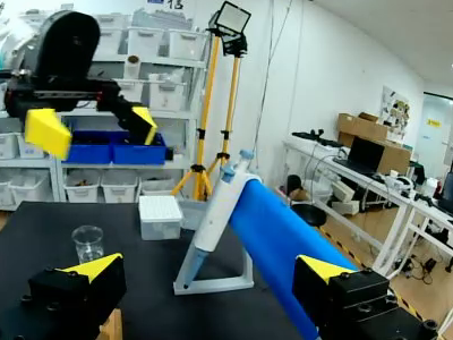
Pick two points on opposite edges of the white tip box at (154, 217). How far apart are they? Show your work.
Real span: about 10.8 cm
Edges: (139, 217), (182, 217)
Span in the image = 182 - 139 = 43 px
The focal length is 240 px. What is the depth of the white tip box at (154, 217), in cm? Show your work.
Distance from the camera = focal length * real span / span in the image = 240 * 10.8 / 43 = 60.3 cm
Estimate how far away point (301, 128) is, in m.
2.856
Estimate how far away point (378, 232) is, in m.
2.263
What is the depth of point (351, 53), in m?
2.724
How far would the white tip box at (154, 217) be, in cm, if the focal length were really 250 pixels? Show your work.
Distance from the camera = focal length * real span / span in the image = 250 * 10.8 / 43 = 62.8 cm
